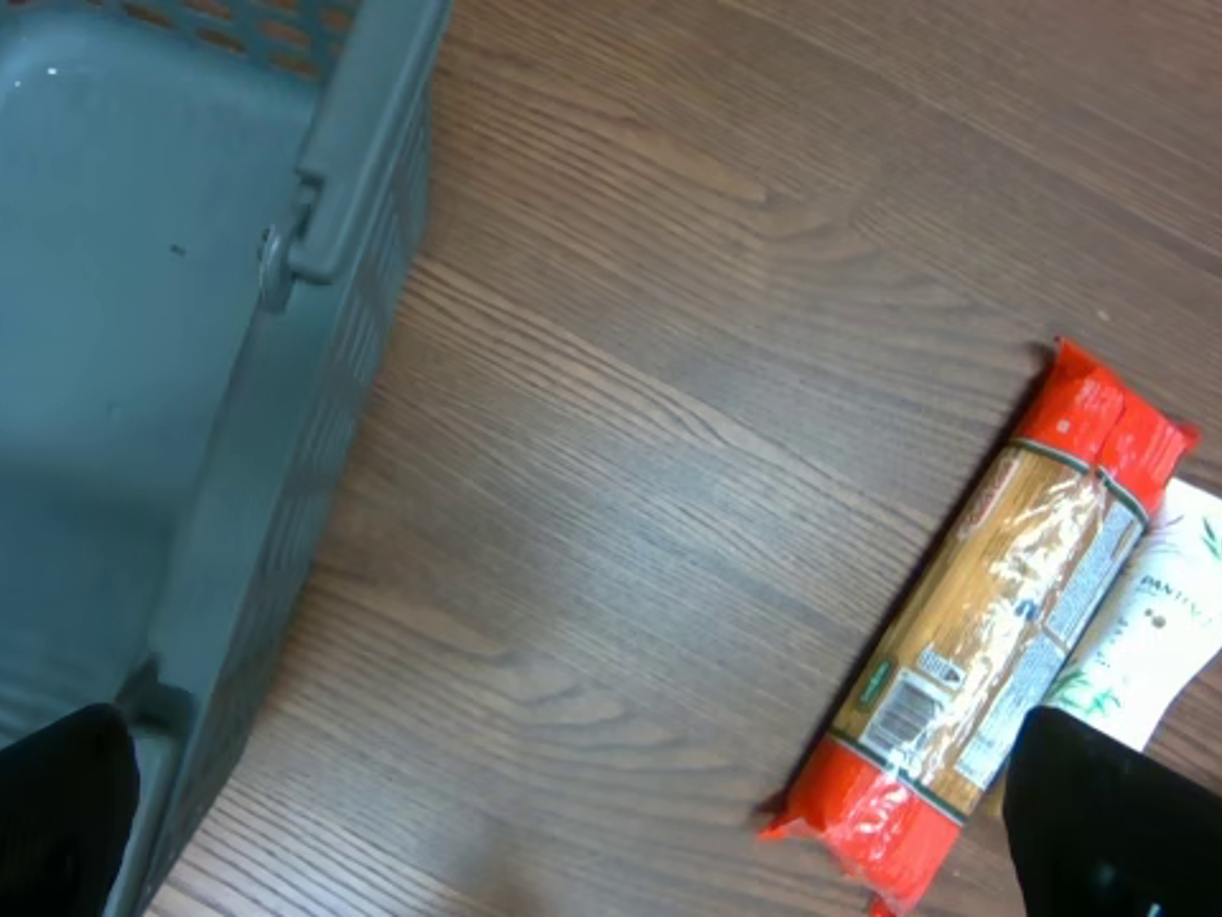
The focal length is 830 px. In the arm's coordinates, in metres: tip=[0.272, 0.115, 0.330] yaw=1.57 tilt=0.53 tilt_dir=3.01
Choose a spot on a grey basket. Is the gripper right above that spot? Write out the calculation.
Grey basket: pixel (82, 194)
Spot straight below the gripper: (505, 572)
Offset right in the image ≈ -0.217 m
Offset up in the image ≈ 0.190 m
Image right, in the arm's axes = (cos(yaw), sin(yaw)) = (cos(1.57), sin(1.57)) = (0.001, 1.000)
Image up, in the arm's axes = (-sin(yaw), cos(yaw)) = (-1.000, 0.001)
Move = offset right × image right + offset up × image up = -0.217 × (0.001, 1.000) + 0.190 × (-1.000, 0.001) = (-0.190, -0.217) m
Goal = tip + move = (0.272, 0.115) + (-0.190, -0.217) = (0.082, -0.102) m
Distance to move = √((-0.190)² + (-0.217)²) = 0.288 m
Lined up (within 0.02 m)? 0.288 ≥ 0.02, so no
